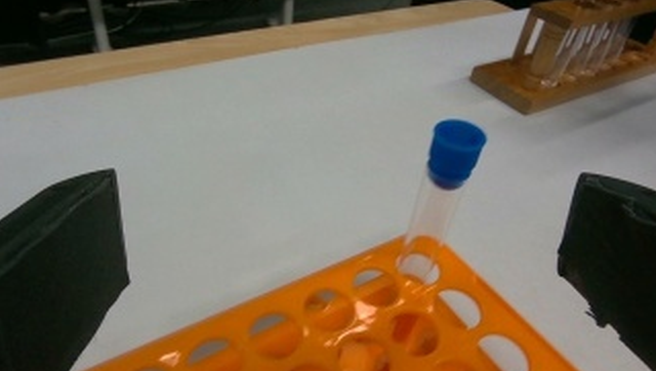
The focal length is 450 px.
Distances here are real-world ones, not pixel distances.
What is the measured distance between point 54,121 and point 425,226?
28.2 cm

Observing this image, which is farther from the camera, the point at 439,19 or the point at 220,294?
the point at 439,19

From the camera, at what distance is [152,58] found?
0.44 metres

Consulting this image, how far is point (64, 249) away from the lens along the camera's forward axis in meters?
0.07

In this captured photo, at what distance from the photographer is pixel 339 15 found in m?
2.26

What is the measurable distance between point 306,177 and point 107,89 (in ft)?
0.62

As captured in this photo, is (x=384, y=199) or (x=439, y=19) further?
(x=439, y=19)

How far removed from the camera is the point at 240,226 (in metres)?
0.26

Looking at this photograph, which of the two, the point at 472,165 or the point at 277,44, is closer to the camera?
the point at 472,165

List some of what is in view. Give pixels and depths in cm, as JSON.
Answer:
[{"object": "orange tube rack", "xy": [326, 355], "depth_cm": 15.4}, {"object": "wooden rack", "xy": [583, 68], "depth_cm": 43.0}, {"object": "blue cap", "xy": [456, 152], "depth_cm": 14.2}]

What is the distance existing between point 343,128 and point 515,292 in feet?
0.55

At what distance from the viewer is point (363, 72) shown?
423mm

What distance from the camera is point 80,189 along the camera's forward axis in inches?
2.91

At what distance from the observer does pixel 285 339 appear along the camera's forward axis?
0.528 feet

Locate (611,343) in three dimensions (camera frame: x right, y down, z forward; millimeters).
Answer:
(142, 79, 233)

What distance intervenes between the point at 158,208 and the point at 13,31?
1.61 metres

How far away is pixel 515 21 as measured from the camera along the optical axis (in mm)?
577

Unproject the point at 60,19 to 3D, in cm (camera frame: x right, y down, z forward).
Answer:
(-118.5, -73.5, 186.6)
